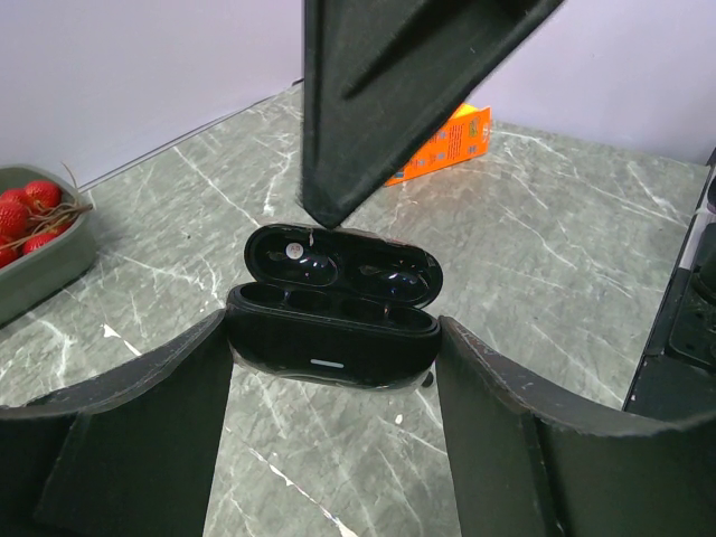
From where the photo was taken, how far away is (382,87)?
11.0 centimetres

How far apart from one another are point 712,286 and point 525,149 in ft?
1.023

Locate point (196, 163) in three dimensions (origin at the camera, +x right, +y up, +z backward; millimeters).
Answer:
(-246, 165, -669)

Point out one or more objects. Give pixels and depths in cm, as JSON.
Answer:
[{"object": "open charging case", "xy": [337, 293], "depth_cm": 13.8}]

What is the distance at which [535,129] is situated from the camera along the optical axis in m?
0.663

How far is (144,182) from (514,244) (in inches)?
20.43

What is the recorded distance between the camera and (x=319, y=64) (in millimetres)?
110

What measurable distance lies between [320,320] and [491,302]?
0.322 m

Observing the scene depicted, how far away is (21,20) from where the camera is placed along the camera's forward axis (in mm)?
541

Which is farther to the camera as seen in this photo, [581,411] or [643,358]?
[643,358]

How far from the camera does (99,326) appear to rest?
43.6 centimetres

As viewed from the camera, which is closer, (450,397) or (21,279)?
(450,397)

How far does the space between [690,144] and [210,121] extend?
758 mm

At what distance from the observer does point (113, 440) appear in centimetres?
7.1

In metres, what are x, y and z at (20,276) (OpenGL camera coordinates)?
(-0.332, -0.005, -0.428)

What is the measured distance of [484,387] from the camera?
90 mm

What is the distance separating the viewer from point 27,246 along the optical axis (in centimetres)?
45.0

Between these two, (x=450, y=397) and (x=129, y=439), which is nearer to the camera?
(x=129, y=439)
